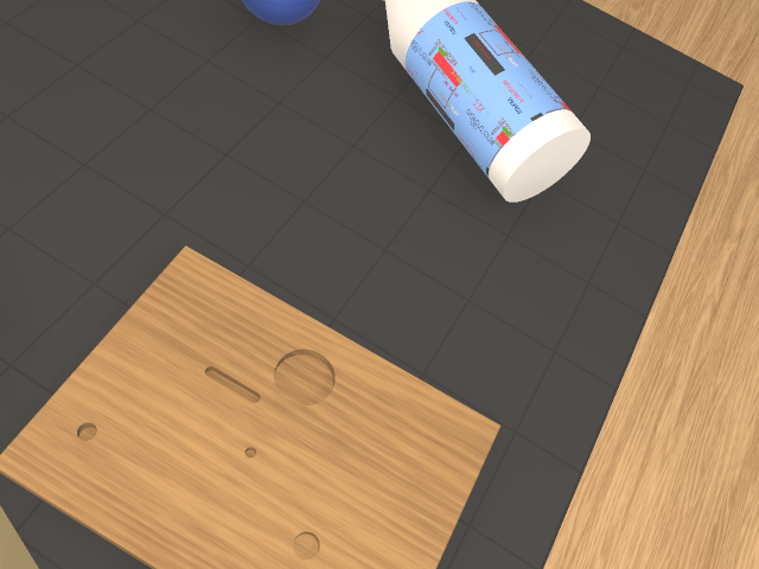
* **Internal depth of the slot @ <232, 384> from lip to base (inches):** 0.2 inches
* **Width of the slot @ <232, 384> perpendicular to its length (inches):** 0.2 inches
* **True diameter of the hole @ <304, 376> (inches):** 1.1 inches
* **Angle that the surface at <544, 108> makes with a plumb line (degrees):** 87°
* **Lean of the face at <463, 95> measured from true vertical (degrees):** 25°
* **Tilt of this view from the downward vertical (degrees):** 33°
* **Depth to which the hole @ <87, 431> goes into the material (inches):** 0.2 inches
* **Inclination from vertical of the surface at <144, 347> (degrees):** 90°
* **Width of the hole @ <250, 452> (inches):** 0.2 inches
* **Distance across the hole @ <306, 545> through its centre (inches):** 0.4 inches
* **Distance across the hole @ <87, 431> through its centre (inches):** 0.3 inches
